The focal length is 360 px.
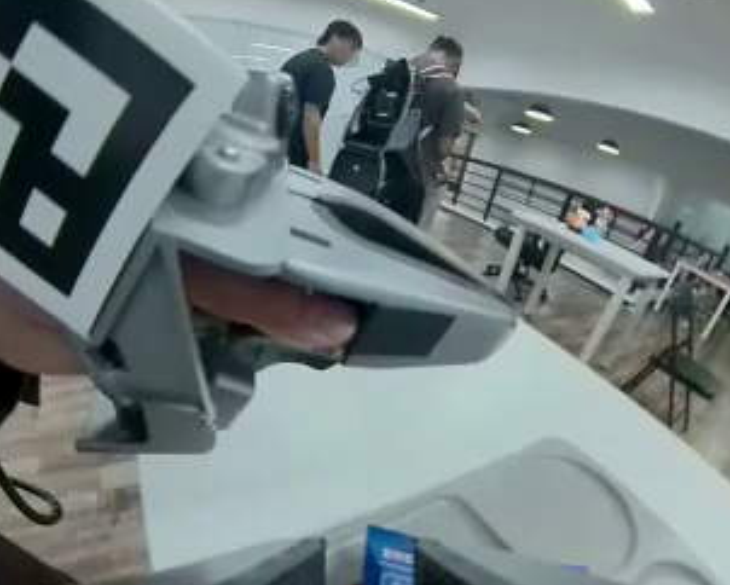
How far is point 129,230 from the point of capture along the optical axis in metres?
0.091

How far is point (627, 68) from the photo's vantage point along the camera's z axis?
3.585m

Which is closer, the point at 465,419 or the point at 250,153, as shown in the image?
the point at 250,153

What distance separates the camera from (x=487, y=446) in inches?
13.17

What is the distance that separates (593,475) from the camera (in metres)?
0.194

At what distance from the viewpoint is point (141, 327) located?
3.91 inches

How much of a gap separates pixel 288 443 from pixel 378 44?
6392 millimetres

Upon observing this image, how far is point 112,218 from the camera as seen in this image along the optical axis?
0.090 m

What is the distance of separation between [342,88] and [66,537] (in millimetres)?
6129

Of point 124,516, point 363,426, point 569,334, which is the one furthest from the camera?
point 569,334

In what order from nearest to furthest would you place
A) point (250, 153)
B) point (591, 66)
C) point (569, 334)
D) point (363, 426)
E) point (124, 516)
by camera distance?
point (250, 153) → point (363, 426) → point (124, 516) → point (569, 334) → point (591, 66)

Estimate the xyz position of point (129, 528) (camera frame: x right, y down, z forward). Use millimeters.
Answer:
(-692, 650, 804)

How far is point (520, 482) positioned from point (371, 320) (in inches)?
5.81

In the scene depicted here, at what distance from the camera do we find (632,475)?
0.325 metres

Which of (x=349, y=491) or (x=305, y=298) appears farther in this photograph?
(x=349, y=491)

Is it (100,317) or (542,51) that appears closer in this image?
(100,317)

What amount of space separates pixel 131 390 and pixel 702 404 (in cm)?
343.0

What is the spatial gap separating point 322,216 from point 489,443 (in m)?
0.309

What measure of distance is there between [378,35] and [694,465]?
6.423 metres

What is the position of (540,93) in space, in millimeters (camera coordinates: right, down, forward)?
(2391, -2854, 4634)

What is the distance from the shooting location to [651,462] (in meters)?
0.343

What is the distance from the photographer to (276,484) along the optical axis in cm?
25.5

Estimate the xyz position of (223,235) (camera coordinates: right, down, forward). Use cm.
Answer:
(-4.0, -1.7, 10.0)
